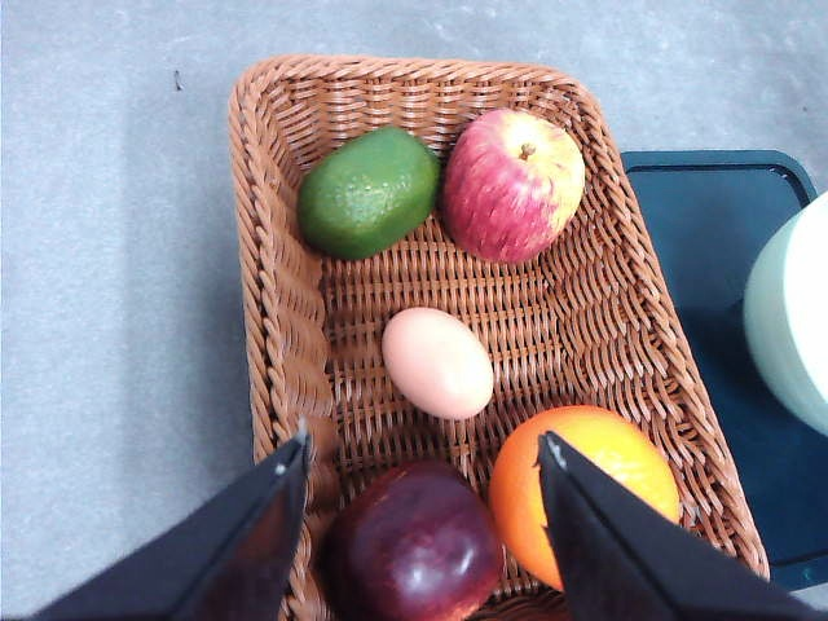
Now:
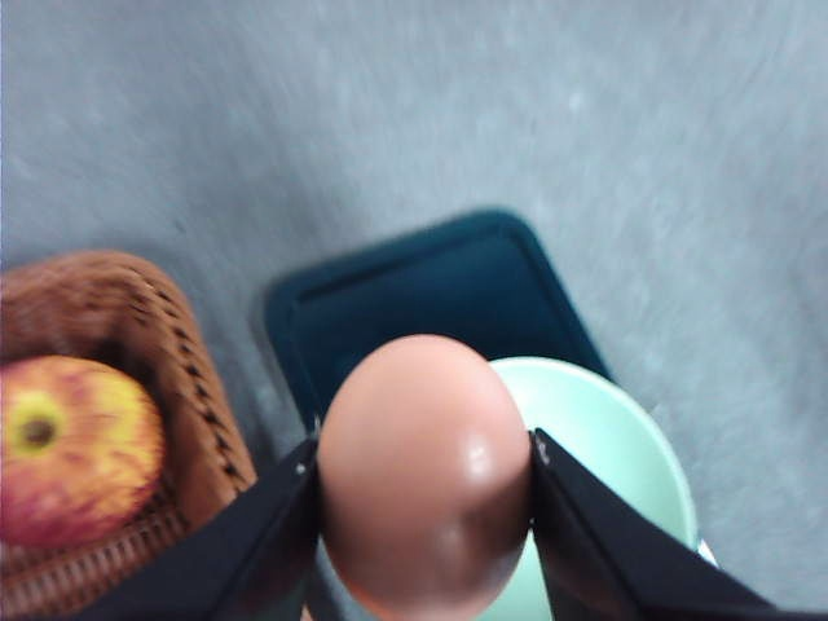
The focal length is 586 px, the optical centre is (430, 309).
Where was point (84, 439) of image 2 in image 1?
[564, 158]
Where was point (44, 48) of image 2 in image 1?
out of view
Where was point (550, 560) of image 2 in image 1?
on the gripper
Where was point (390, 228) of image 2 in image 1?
[692, 144]
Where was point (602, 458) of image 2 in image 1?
out of view
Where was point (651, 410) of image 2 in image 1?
out of view
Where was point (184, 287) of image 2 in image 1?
hidden
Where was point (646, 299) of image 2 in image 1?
out of view
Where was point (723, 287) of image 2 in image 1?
out of view
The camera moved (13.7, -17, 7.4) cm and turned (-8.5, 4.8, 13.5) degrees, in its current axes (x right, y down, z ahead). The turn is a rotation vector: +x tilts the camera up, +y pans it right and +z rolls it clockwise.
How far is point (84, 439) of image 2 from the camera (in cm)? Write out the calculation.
Match in image 1: (564, 158)
Lens distortion: small
Corrected for the turn = (564, 158) rotated by (8.5, -4.8, -13.5) degrees = (469, 41)
Parallax in y = 41 − 439 = -398 px
Pixels from centre = 41 − 309 = -268 px
Depth = (focal length × move down − pixels from centre × move ahead) ÷ parallax = (586 × (-17) − (-268) × 7.4) ÷ (-398) = (-9962 − (-1983.2)) ÷ (-398) = -7978.8 ÷ (-398) = 20.0 cm
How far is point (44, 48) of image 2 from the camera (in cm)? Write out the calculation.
Match in image 1: out of view, so can't triangulate
Estimated depth ≈ 33.3 cm
